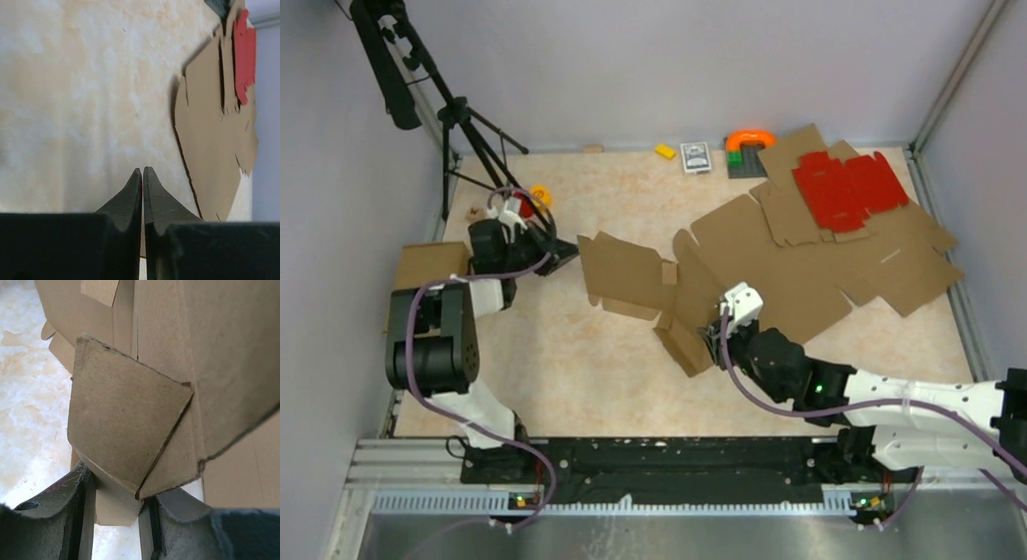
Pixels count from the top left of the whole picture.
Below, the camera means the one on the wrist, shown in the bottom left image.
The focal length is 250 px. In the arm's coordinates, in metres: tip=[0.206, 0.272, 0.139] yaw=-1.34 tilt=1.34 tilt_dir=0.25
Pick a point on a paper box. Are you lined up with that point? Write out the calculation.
Paper box: at (127, 420)
Spot straight below the gripper: (117, 456)
Gap right in the image ≈ 0.009 m
Gap up in the image ≈ -0.018 m (measured parallel to the ground, though from here the point appears above the landing spot)
Image right, in the arm's axes = (cos(yaw), sin(yaw)) = (cos(-1.34), sin(-1.34)) = (0.229, -0.973)
Image up, in the arm's axes = (-sin(yaw), cos(yaw)) = (0.973, 0.229)
Move = gap right × image right + gap up × image up = 0.009 × (0.229, -0.973) + (-0.018) × (0.973, 0.229) = (-0.015, -0.013) m
Goal = tip + move = (0.206, 0.272) + (-0.015, -0.013) = (0.191, 0.259) m
Length of the move = √((-0.015)² + (-0.013)²) = 0.01985 m
Lined up (within 0.02 m)? 0.01985 < 0.02, so yes
